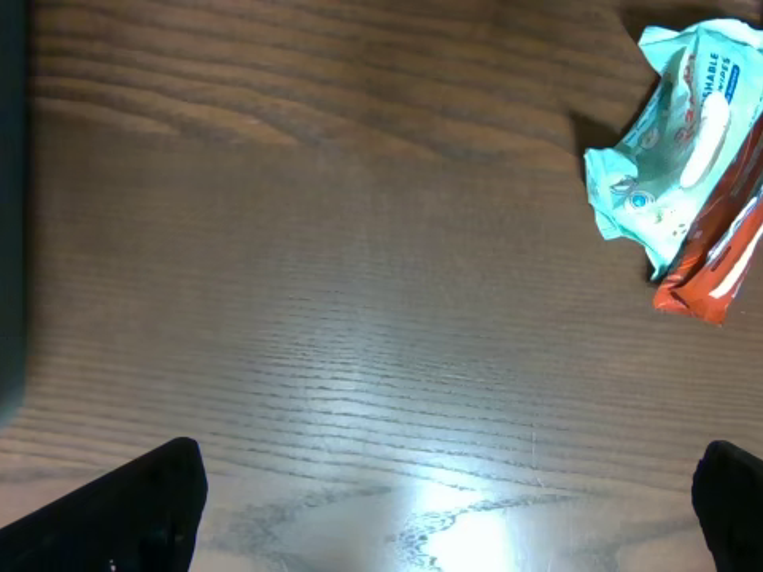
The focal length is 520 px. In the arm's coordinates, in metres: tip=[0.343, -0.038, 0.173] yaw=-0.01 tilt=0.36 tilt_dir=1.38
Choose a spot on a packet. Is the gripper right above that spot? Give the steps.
Packet: at (722, 62)
Where the gripper would land: (420, 314)
Offset right in the picture ≈ 0.132 m
Offset up in the picture ≈ 0.121 m
Picture right, in the arm's axes = (cos(yaw), sin(yaw)) = (cos(-0.01), sin(-0.01)) = (1.000, -0.010)
Picture up, in the arm's axes = (-sin(yaw), cos(yaw)) = (0.010, 1.000)
Move = offset right × picture right + offset up × picture up = 0.132 × (1.000, -0.010) + 0.121 × (0.010, 1.000) = (0.133, 0.120) m
New position = tip + move = (0.343, -0.038) + (0.133, 0.120) = (0.476, 0.082) m
Distance to move = √(0.133² + 0.120²) = 0.179 m
Lined up (within 0.02 m)? 0.179 ≥ 0.02, so no
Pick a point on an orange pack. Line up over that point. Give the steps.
Orange pack: at (698, 291)
Where the gripper would land: (420, 314)
Offset right in the picture ≈ 0.140 m
Offset up in the picture ≈ 0.016 m
Picture right, in the arm's axes = (cos(yaw), sin(yaw)) = (cos(-0.01), sin(-0.01)) = (1.000, -0.010)
Picture up, in the arm's axes = (-sin(yaw), cos(yaw)) = (0.010, 1.000)
Move = offset right × picture right + offset up × picture up = 0.140 × (1.000, -0.010) + 0.016 × (0.010, 1.000) = (0.140, 0.015) m
New position = tip + move = (0.343, -0.038) + (0.140, 0.015) = (0.483, -0.023) m
Distance to move = √(0.140² + 0.015²) = 0.141 m
Lined up before the move (within 0.02 m)? 0.141 ≥ 0.02, so no
